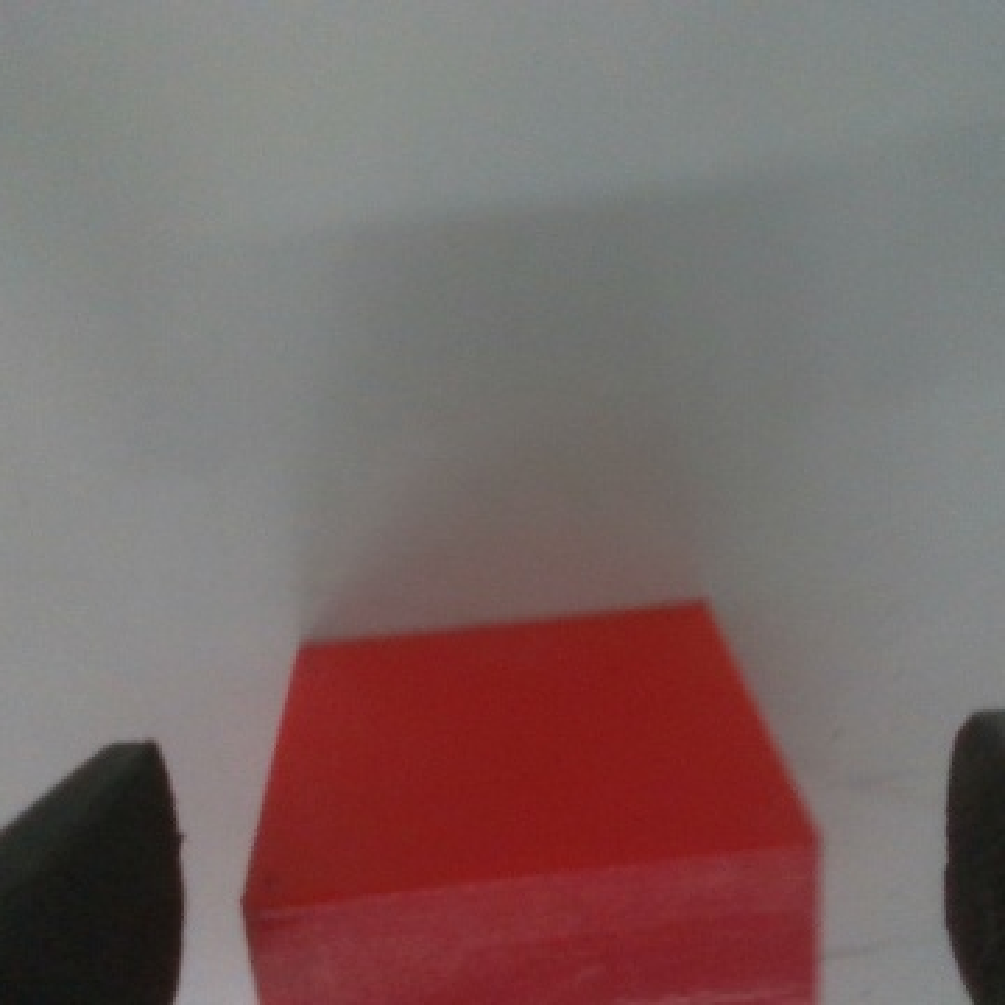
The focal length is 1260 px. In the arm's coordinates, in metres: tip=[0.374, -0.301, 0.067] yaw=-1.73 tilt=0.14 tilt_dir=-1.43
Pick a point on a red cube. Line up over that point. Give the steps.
Red cube: pixel (526, 771)
Where the gripper would land: (577, 832)
Gap right in the image: about -0.005 m
Gap up in the image: about 0.005 m
Image right, in the arm's axes = (cos(yaw), sin(yaw)) = (cos(-1.73), sin(-1.73)) = (-0.159, -0.987)
Image up, in the arm's axes = (-sin(yaw), cos(yaw)) = (0.987, -0.159)
Move = gap right * image right + gap up * image up = -0.005 * (-0.159, -0.987) + 0.005 * (0.987, -0.159) = (0.006, 0.004) m
New position = tip + move = (0.374, -0.301) + (0.006, 0.004) = (0.380, -0.297) m
Length of the move = sqrt(0.006^2 + 0.004^2) = 0.007 m
Lined up already (within 0.02 m)? 0.007 < 0.02, so yes
